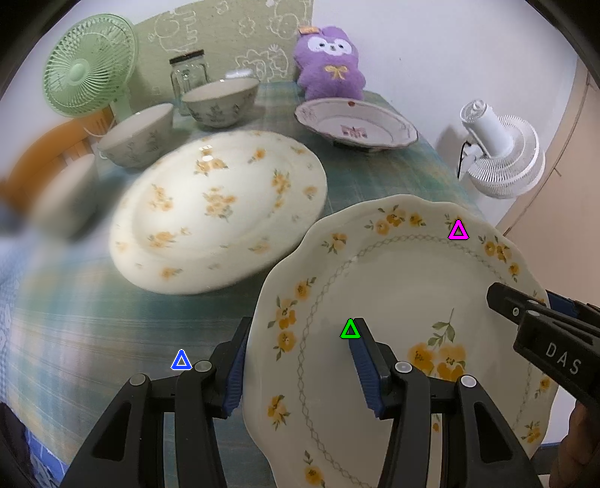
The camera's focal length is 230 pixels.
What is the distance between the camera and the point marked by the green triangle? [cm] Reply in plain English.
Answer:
Approximately 11.1 cm.
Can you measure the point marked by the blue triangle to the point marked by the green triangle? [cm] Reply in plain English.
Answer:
~11.6 cm
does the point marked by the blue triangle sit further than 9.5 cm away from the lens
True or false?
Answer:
True.
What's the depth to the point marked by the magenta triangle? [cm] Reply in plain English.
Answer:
Maybe 13.8 cm.
